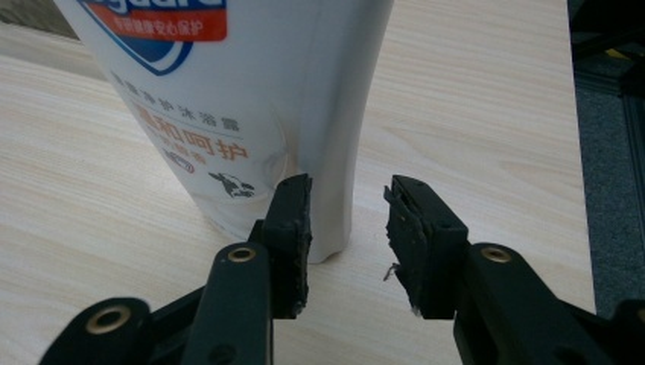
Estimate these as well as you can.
<question>what's the real distance the spot at (311, 307) to the spot at (428, 154)
(in centimeters)</question>
<answer>13.6 cm</answer>
<question>How far does the spot at (534, 148) sit from the spot at (213, 114) (centimeters)?</question>
<answer>24.7 cm</answer>
<question>What distance separates the spot at (238, 184) from the camera (centimeters)?</question>
<answer>13.3 cm</answer>
